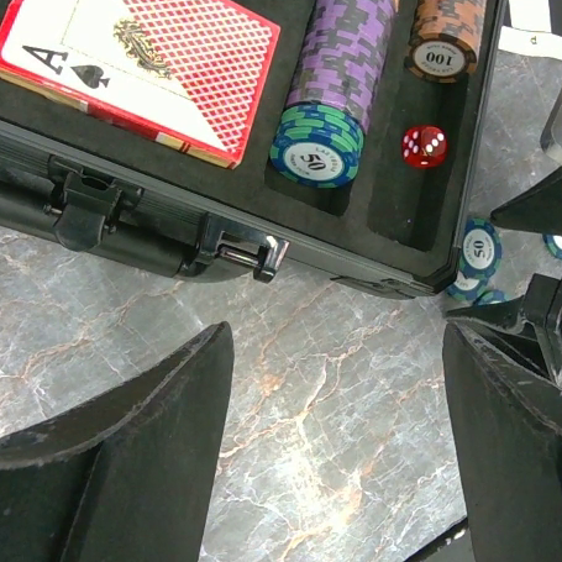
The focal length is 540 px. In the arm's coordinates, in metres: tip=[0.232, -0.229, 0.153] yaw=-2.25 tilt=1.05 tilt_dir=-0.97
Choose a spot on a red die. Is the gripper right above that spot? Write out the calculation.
Red die: at (425, 145)
Going straight down, the gripper lands at: (218, 331)
Gap right in the image: about 0.091 m
Gap up in the image: about 0.094 m
Image right, in the arm's axes = (cos(yaw), sin(yaw)) = (cos(-2.25), sin(-2.25)) = (-0.628, -0.778)
Image up, in the arm's axes = (-sin(yaw), cos(yaw)) = (0.778, -0.628)
Move = gap right * image right + gap up * image up = 0.091 * (-0.628, -0.778) + 0.094 * (0.778, -0.628) = (0.016, -0.130) m
Goal = tip + move = (0.232, -0.229) + (0.016, -0.130) = (0.248, -0.359) m
Length of the move = sqrt(0.016^2 + (-0.130)^2) = 0.131 m
Lined up (within 0.02 m)? 0.131 >= 0.02, so no
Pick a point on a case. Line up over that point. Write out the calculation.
Case: at (42, 172)
Going straight down, the gripper lands at: (218, 331)
Gap right in the image: about -0.080 m
Gap up in the image: about 0.061 m
Image right, in the arm's axes = (cos(yaw), sin(yaw)) = (cos(-2.25), sin(-2.25)) = (-0.628, -0.778)
Image up, in the arm's axes = (-sin(yaw), cos(yaw)) = (0.778, -0.628)
Move = gap right * image right + gap up * image up = -0.080 * (-0.628, -0.778) + 0.061 * (0.778, -0.628) = (0.098, 0.024) m
Goal = tip + move = (0.232, -0.229) + (0.098, 0.024) = (0.330, -0.205) m
Length of the move = sqrt(0.098^2 + 0.024^2) = 0.101 m
Lined up before moving (within 0.02 m)? 0.101 >= 0.02, so no
